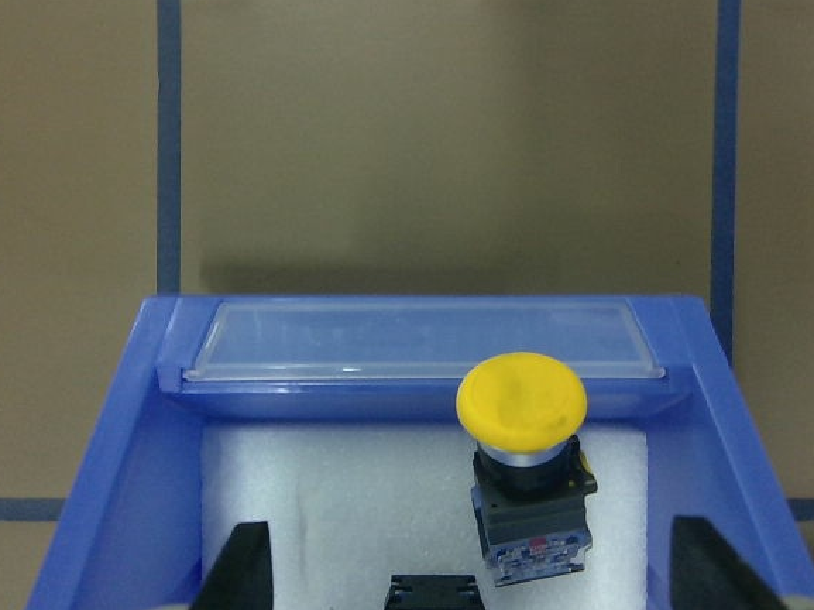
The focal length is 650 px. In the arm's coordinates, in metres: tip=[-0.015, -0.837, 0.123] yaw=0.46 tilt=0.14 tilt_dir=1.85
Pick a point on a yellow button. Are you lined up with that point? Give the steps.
Yellow button: at (521, 400)
Going straight down, the gripper lands at: (442, 455)
Gap right in the image ≈ 0.020 m
Gap up in the image ≈ 0.029 m
Image right, in the arm's axes = (cos(yaw), sin(yaw)) = (cos(0.46), sin(0.46)) = (0.896, 0.444)
Image up, in the arm's axes = (-sin(yaw), cos(yaw)) = (-0.444, 0.896)
Move = gap right × image right + gap up × image up = 0.020 × (0.896, 0.444) + 0.029 × (-0.444, 0.896) = (0.005, 0.035) m
Goal = tip + move = (-0.015, -0.837) + (0.005, 0.035) = (-0.010, -0.802) m
Distance to move = √(0.005² + 0.035²) = 0.035 m
Lined up (within 0.02 m)? 0.035 ≥ 0.02, so no
